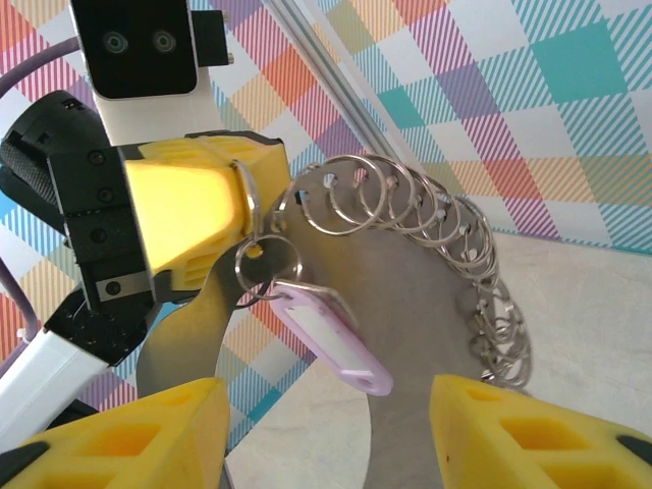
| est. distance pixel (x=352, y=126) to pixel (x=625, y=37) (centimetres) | 54 |
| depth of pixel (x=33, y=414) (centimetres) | 32 |
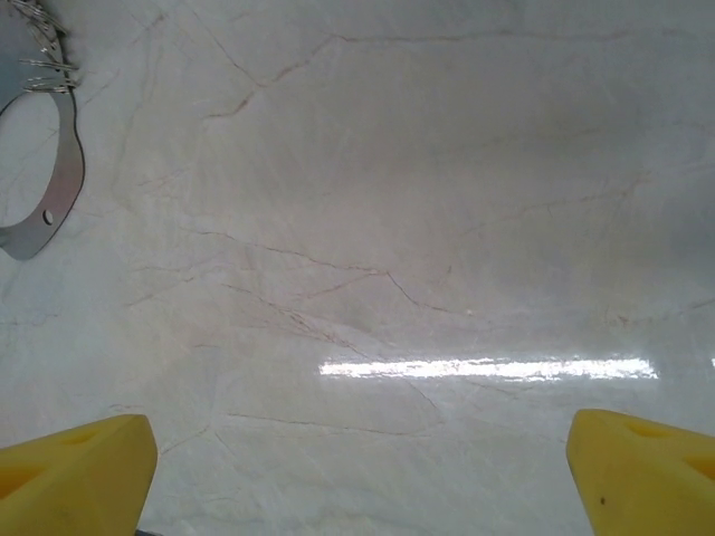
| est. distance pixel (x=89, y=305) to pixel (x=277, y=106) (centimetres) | 17 |
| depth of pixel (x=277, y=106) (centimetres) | 17 |
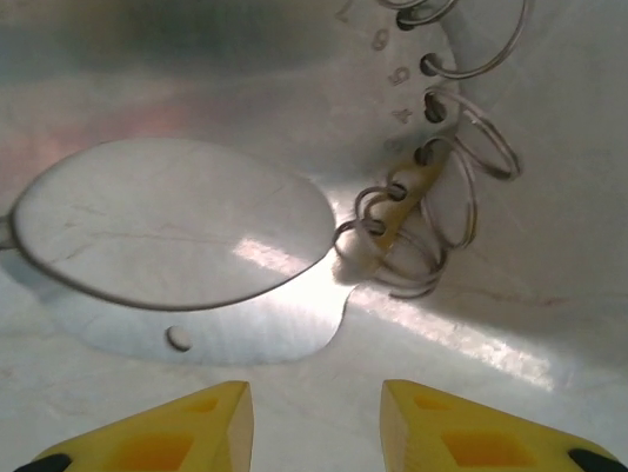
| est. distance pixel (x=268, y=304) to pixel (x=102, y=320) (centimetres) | 6 |
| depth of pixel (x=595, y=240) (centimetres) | 9 |
